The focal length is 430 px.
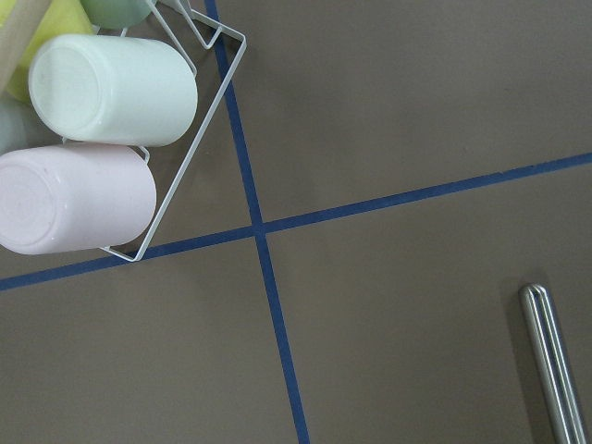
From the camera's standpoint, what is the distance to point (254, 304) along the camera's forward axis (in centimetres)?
38.9

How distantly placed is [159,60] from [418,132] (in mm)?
240

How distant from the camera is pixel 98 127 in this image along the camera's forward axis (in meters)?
0.243

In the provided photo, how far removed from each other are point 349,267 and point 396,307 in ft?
0.185

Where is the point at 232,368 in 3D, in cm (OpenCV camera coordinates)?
(-5.7, 12.9, 38.5)

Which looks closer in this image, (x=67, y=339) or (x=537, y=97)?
(x=67, y=339)

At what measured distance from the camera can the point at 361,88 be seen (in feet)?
1.323

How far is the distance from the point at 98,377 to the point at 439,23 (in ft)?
1.486

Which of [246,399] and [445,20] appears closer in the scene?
[246,399]

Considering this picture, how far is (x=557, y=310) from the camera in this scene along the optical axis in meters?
0.401

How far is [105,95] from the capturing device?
0.236 metres

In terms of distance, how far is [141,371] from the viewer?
15.03 inches

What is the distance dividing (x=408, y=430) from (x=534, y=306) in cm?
15.9

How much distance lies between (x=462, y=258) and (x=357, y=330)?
0.387ft

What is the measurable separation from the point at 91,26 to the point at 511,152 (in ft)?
1.203

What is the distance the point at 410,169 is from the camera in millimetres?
401

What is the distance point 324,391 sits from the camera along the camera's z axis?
0.388 metres

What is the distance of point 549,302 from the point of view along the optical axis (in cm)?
38.6

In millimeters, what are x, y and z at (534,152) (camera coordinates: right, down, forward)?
(225, -69, 407)

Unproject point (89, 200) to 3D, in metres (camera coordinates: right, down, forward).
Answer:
(-0.117, -0.014, 0.244)
